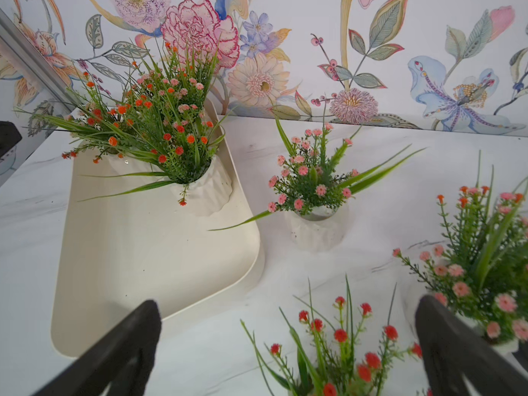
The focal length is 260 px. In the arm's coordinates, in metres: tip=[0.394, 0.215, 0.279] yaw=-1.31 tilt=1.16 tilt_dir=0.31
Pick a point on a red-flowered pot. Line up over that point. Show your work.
Red-flowered pot: pixel (334, 369)
Where the gripper would land: (312, 374)
Gap right in the picture ≈ 0.021 m
Gap up in the picture ≈ -0.006 m
Picture right, in the arm's axes = (cos(yaw), sin(yaw)) = (cos(-1.31), sin(-1.31)) = (0.258, -0.966)
Picture up, in the arm's axes = (-sin(yaw), cos(yaw)) = (0.966, 0.258)
Move = gap right × picture right + gap up × picture up = 0.021 × (0.258, -0.966) + (-0.006) × (0.966, 0.258) = (0.000, -0.022) m
Goal = tip + move = (0.394, 0.215) + (0.000, -0.022) = (0.394, 0.193) m
Length of the move = √(0.000² + (-0.022)²) = 0.022 m
Lined up to begin with (within 0.02 m)? 0.022 ≥ 0.02, so no
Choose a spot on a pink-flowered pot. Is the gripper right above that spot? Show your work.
Pink-flowered pot: pixel (316, 227)
Where the gripper would land: (312, 374)
Gap right in the picture ≈ 0.016 m
Gap up in the picture ≈ 0.133 m
Picture right, in the arm's axes = (cos(yaw), sin(yaw)) = (cos(-1.31), sin(-1.31)) = (0.258, -0.966)
Picture up, in the arm's axes = (-sin(yaw), cos(yaw)) = (0.966, 0.258)
Move = gap right × picture right + gap up × picture up = 0.016 × (0.258, -0.966) + 0.133 × (0.966, 0.258) = (0.133, 0.019) m
Goal = tip + move = (0.394, 0.215) + (0.133, 0.019) = (0.527, 0.234) m
Length of the move = √(0.133² + 0.019²) = 0.134 m
Lined up (within 0.02 m)? 0.134 ≥ 0.02, so no
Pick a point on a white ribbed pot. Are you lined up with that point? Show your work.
White ribbed pot: pixel (206, 196)
Where the gripper would land: (312, 374)
Gap right in the picture ≈ -0.144 m
Gap up in the picture ≈ 0.199 m
Picture right, in the arm's axes = (cos(yaw), sin(yaw)) = (cos(-1.31), sin(-1.31)) = (0.258, -0.966)
Picture up, in the arm's axes = (-sin(yaw), cos(yaw)) = (0.966, 0.258)
Move = gap right × picture right + gap up × picture up = -0.144 × (0.258, -0.966) + 0.199 × (0.966, 0.258) = (0.155, 0.190) m
Goal = tip + move = (0.394, 0.215) + (0.155, 0.190) = (0.549, 0.405) m
Length of the move = √(0.155² + 0.190²) = 0.245 m
Lined up (within 0.02 m)? 0.245 ≥ 0.02, so no
